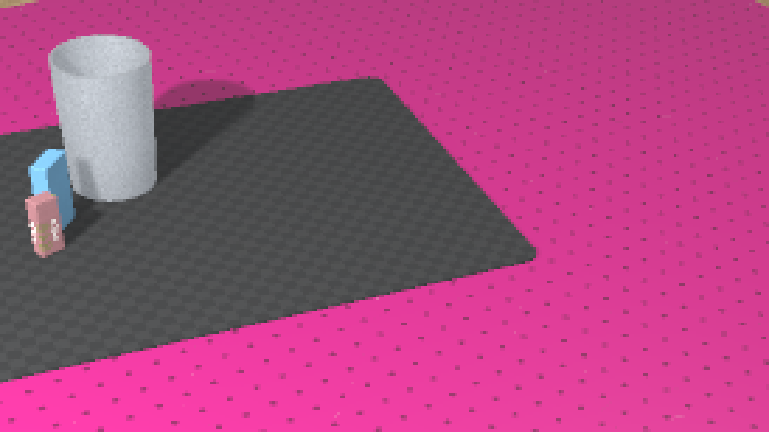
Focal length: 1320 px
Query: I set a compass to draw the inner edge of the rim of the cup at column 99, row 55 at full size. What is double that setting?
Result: 8cm
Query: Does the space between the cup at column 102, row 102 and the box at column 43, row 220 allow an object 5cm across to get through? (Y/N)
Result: Y
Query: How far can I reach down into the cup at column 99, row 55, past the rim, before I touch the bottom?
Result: 12cm
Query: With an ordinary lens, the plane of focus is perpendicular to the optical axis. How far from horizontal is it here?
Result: 58 deg
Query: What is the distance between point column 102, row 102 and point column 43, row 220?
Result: 11cm
